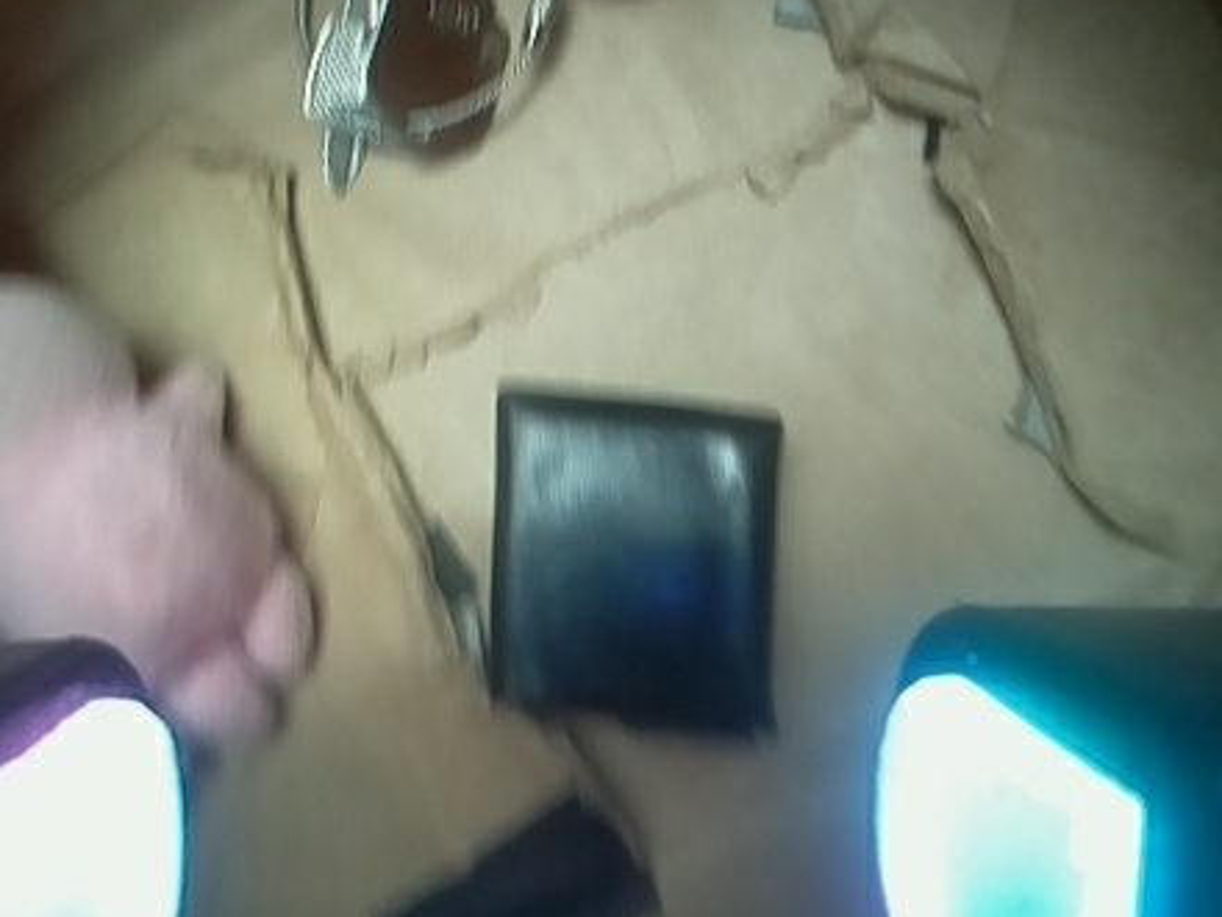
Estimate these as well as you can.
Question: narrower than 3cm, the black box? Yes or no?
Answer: no

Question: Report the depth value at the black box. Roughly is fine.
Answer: around 14cm

